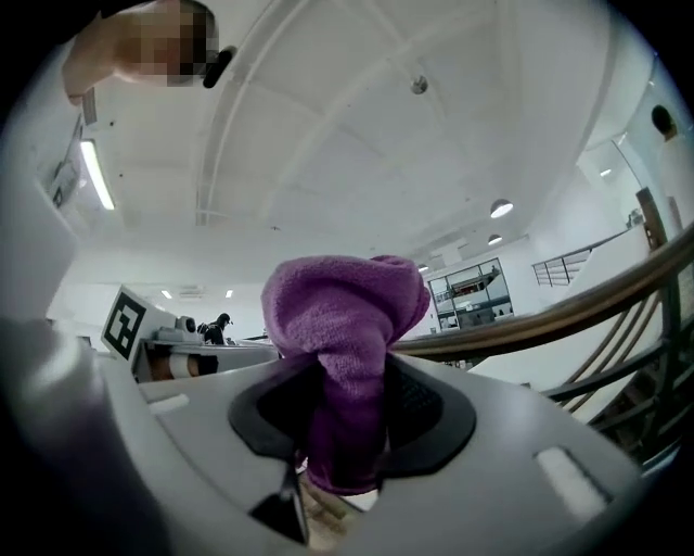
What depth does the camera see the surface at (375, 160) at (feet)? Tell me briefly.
8.6 feet from the camera.
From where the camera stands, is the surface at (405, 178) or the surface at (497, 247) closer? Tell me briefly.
The surface at (405, 178), it seems.
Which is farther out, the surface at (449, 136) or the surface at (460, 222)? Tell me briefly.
The surface at (460, 222), by depth.
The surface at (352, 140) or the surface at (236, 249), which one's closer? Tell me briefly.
Going with the surface at (352, 140).
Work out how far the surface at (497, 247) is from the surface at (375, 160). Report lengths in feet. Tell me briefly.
~20.7 feet
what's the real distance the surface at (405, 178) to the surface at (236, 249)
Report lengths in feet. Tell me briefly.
The distance is about 12.8 feet.
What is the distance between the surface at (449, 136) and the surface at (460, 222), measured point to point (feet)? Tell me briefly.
Around 11.6 feet.
